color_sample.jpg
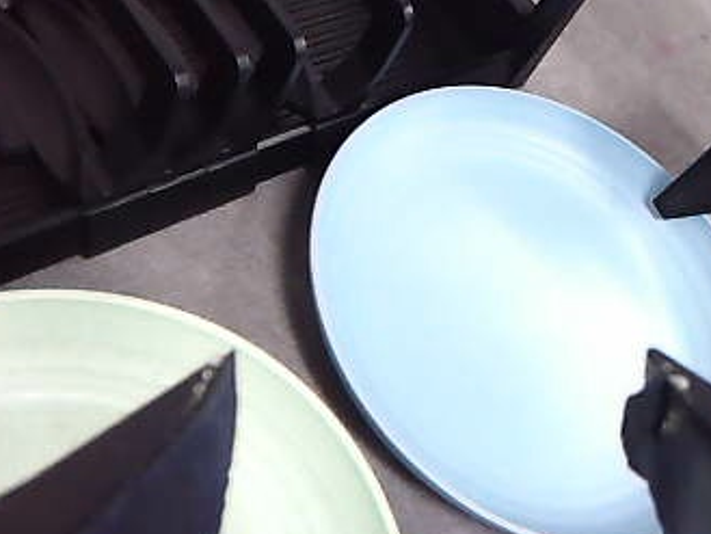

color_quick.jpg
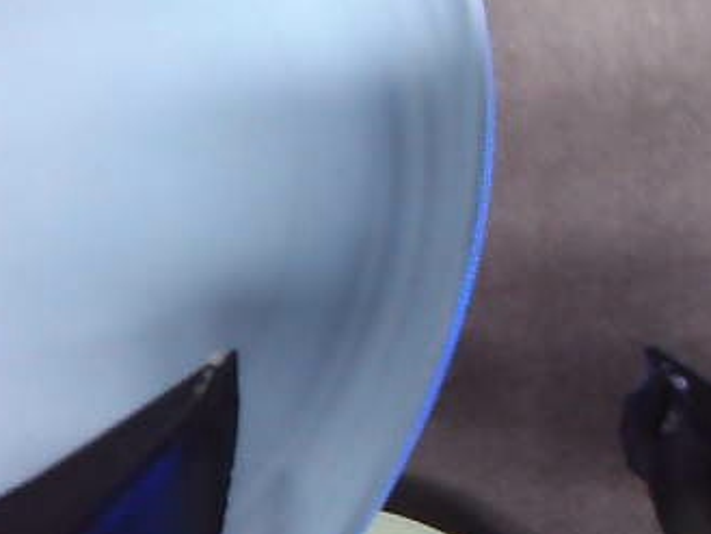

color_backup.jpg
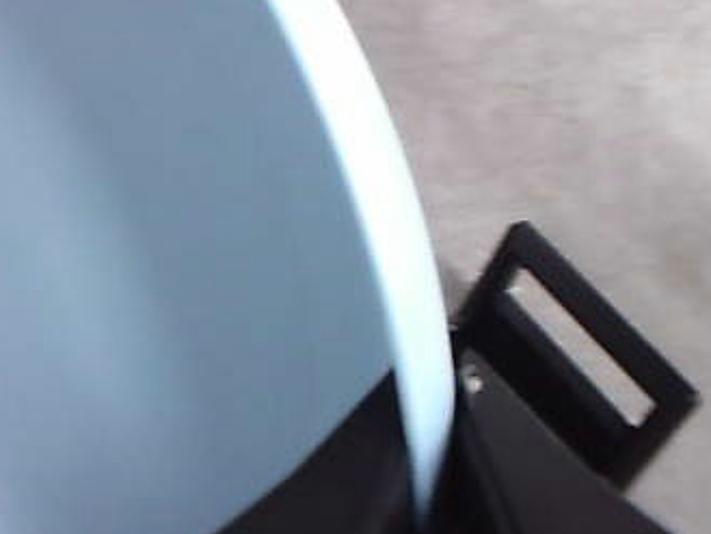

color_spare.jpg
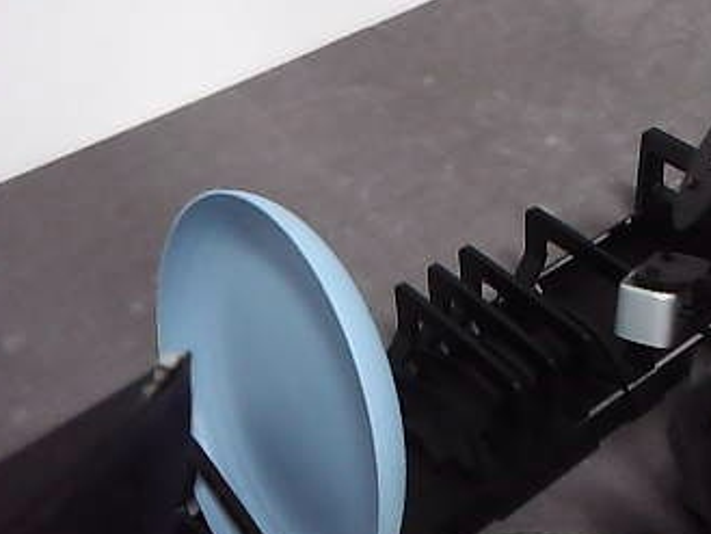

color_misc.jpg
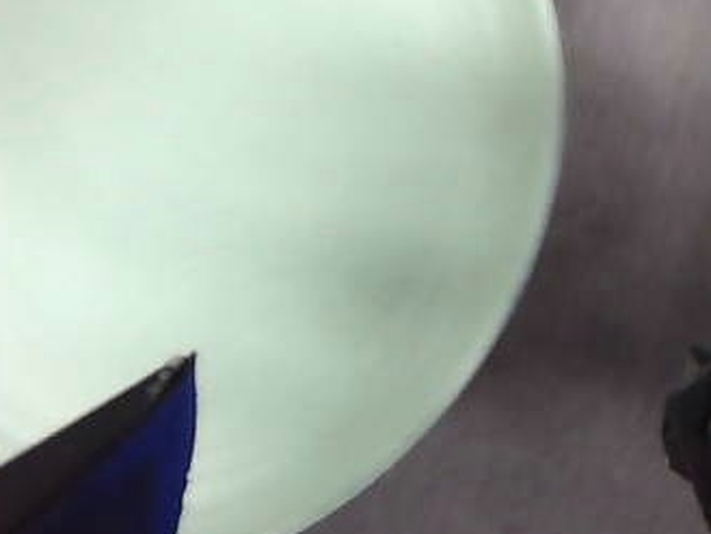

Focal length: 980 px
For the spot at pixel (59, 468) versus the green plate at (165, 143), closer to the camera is the spot at pixel (59, 468).
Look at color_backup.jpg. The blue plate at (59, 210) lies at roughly 18.7 centimeters from the camera.
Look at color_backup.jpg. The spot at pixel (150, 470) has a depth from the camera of 18.8 centimeters.
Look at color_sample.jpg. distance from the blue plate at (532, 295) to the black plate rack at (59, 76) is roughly 20.0 centimeters
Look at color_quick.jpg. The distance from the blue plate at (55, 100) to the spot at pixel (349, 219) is 7.3 centimeters.
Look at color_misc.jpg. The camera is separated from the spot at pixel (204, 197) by 25.7 centimeters.
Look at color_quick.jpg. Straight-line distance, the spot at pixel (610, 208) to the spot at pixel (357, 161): 9.8 centimeters.
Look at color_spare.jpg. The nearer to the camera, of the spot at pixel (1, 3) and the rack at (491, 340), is the rack at (491, 340).
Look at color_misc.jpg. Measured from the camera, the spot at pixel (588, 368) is 32.3 centimeters away.
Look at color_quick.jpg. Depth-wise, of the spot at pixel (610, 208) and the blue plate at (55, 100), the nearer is the blue plate at (55, 100).
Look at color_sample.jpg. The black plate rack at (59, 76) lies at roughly 35.4 centimeters from the camera.
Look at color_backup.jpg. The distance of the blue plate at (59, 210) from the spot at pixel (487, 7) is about 63.7 centimeters.
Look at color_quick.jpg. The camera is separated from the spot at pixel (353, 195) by 20.3 centimeters.
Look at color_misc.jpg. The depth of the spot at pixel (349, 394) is 23.9 centimeters.
